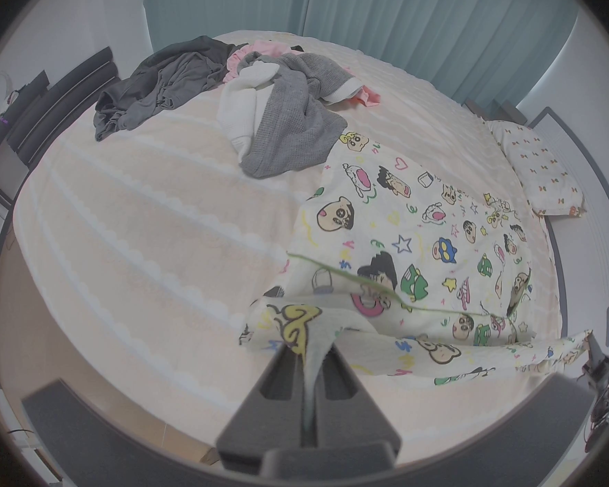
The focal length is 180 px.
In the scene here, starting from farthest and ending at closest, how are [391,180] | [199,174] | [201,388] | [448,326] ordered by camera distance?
[391,180]
[199,174]
[448,326]
[201,388]

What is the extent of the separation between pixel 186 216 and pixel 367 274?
209 mm

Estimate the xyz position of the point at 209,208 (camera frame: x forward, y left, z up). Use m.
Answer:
(0.195, 0.113, 0.041)

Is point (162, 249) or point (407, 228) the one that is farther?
point (407, 228)

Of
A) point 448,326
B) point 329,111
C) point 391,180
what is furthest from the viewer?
point 329,111

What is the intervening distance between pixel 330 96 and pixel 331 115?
0.235ft

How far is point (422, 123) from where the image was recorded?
360 millimetres

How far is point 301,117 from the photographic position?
21.2 cm

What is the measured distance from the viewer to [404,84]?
51.0 centimetres

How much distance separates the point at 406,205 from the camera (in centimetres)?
23.0

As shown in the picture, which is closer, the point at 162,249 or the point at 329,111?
the point at 162,249

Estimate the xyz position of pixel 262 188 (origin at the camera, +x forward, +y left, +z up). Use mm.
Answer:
(216, 54, 70)

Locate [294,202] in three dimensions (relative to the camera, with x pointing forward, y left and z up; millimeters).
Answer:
(213, 13, 50)

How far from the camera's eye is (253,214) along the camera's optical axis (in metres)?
0.201

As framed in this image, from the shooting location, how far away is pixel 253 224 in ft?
0.644

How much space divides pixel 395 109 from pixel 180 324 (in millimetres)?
606

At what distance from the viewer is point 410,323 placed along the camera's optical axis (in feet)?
0.532

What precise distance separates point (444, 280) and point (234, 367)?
0.264m

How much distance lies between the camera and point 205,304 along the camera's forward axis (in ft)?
0.513

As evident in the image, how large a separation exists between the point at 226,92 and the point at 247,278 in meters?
0.239

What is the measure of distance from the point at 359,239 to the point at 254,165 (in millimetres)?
150

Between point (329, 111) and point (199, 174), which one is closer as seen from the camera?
point (199, 174)

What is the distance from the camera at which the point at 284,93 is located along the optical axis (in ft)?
0.672
